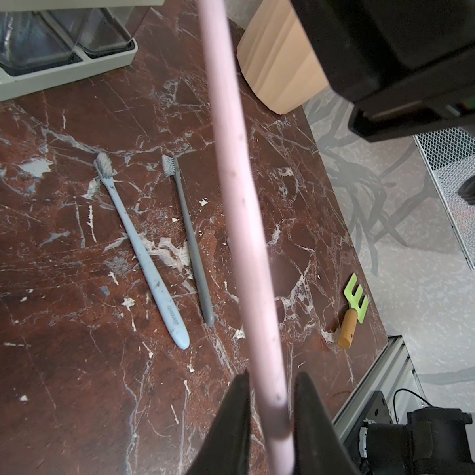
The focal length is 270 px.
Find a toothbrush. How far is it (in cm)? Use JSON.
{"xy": [169, 312], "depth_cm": 24.5}
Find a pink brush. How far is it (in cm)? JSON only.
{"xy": [267, 383], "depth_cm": 6.9}
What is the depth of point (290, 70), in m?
0.47
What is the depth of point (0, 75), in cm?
19.9
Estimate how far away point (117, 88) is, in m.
0.30
